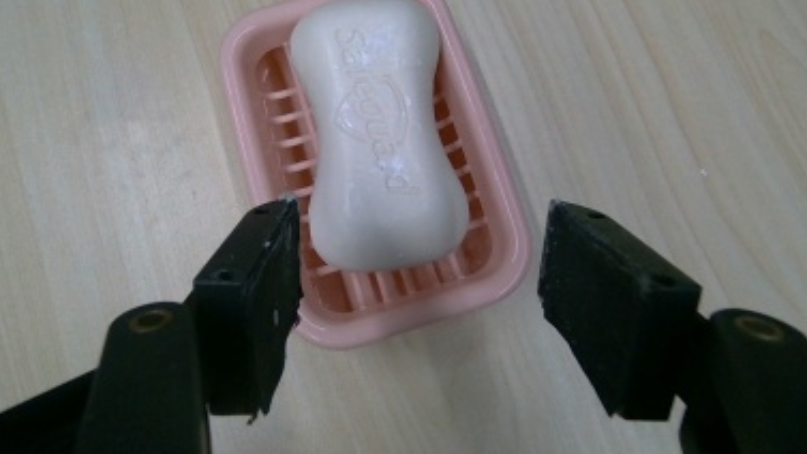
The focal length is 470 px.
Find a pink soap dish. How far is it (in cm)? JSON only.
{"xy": [362, 307], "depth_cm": 15.2}
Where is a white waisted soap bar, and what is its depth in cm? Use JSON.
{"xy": [388, 202], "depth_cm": 13.4}
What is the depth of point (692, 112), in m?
0.19
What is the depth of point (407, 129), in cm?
13.7
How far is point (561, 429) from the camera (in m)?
0.17
